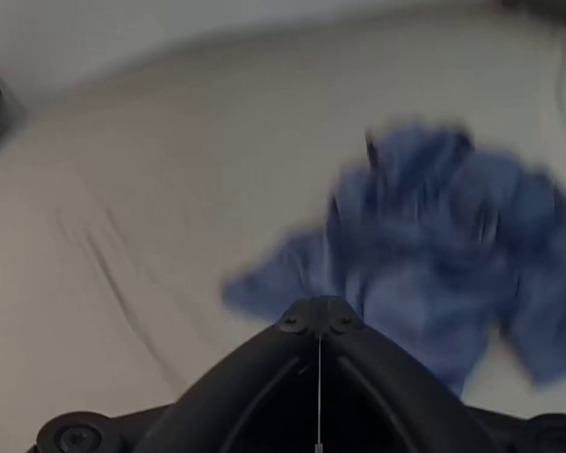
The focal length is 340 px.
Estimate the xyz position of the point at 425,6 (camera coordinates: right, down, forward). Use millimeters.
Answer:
(586, -892, 1134)

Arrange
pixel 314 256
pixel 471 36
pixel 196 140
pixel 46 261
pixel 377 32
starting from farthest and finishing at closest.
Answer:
1. pixel 377 32
2. pixel 471 36
3. pixel 196 140
4. pixel 46 261
5. pixel 314 256

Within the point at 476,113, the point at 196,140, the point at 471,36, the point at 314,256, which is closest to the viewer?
the point at 314,256

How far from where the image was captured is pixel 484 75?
2.066ft

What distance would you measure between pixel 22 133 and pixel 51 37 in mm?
442

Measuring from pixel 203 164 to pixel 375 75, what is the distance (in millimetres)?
446

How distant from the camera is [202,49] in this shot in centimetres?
115.7

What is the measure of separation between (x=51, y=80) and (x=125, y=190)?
1.073m

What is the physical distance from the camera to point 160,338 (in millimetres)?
349

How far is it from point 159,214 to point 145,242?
0.056 m

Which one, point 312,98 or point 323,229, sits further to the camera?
point 312,98

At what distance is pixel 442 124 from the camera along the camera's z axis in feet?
1.724

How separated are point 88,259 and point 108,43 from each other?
1.072 metres

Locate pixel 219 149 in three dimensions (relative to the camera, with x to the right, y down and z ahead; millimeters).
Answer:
(-116, -134, 600)

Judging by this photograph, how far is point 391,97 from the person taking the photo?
2.042 feet

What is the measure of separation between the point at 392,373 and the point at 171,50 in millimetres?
1383

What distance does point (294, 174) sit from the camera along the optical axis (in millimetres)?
507

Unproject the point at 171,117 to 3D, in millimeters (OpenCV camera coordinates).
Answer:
(-265, -244, 753)

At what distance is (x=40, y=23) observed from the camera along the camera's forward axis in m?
1.000

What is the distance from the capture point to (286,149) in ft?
1.833

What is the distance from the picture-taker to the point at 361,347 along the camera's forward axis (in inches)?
3.36

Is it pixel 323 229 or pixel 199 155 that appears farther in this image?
pixel 199 155

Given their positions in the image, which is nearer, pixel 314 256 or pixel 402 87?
pixel 314 256
